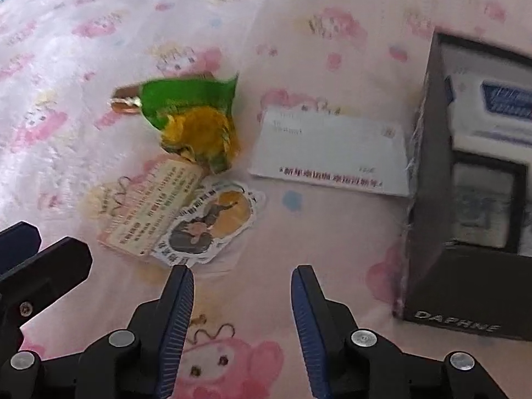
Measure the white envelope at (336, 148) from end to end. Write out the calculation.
Real span ~ 14.3 cm
Endpoints: (257, 137), (408, 159)
Apparent span = sqrt((408 - 257)**2 + (159 - 137)**2) = 153 px
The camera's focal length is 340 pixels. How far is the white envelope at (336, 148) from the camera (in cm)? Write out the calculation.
Depth = focal length * real span / apparent span = 340 * 14.3 / 153 = 31.8 cm
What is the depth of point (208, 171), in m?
0.30
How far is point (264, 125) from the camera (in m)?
0.32
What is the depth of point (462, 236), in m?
0.20
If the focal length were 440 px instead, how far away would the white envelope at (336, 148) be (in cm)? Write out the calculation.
Depth = focal length * real span / apparent span = 440 * 14.3 / 153 = 41.1 cm
